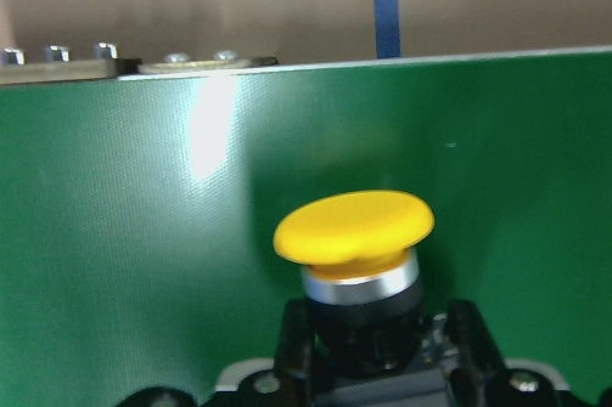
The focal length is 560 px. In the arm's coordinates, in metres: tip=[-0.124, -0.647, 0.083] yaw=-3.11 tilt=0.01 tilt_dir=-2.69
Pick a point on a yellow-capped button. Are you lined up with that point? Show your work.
Yellow-capped button: at (354, 229)
Spot straight below the gripper: (388, 333)
Offset right in the image ≈ -0.009 m
Offset up in the image ≈ 0.035 m
Image right, in the arm's axes = (cos(yaw), sin(yaw)) = (cos(-3.11), sin(-3.11)) = (-1.000, -0.032)
Image up, in the arm's axes = (-sin(yaw), cos(yaw)) = (0.032, -1.000)
Move = offset right · image right + offset up · image up = -0.009 · (-1.000, -0.032) + 0.035 · (0.032, -1.000) = (0.010, -0.035) m
Target = tip + move = (-0.124, -0.647) + (0.010, -0.035) = (-0.114, -0.682) m
Distance to move = √(0.010² + (-0.035)²) = 0.036 m
Lined up (within 0.02 m)? 0.036 ≥ 0.02, so no
